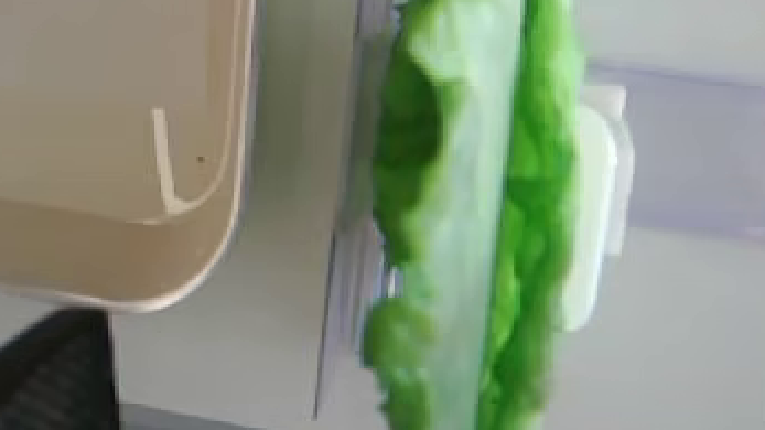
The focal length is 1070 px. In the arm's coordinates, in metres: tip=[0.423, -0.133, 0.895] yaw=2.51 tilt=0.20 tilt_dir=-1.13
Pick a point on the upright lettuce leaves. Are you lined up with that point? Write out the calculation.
Upright lettuce leaves: pixel (475, 234)
Where the gripper would land: (445, 378)
Gap right in the image ~ 0.004 m
Gap up in the image ~ 0.019 m
Image right, in the arm's axes = (cos(yaw), sin(yaw)) = (cos(2.51), sin(2.51)) = (-0.807, 0.590)
Image up, in the arm's axes = (-sin(yaw), cos(yaw)) = (-0.590, -0.807)
Move = gap right * image right + gap up * image up = 0.004 * (-0.807, 0.590) + 0.019 * (-0.590, -0.807) = (-0.014, -0.013) m
Target = tip + move = (0.423, -0.133) + (-0.014, -0.013) = (0.409, -0.146) m
Distance to move = sqrt((-0.014)**2 + (-0.013)**2) = 0.019 m
Lined up (within 0.02 m)? 0.019 < 0.02, so yes
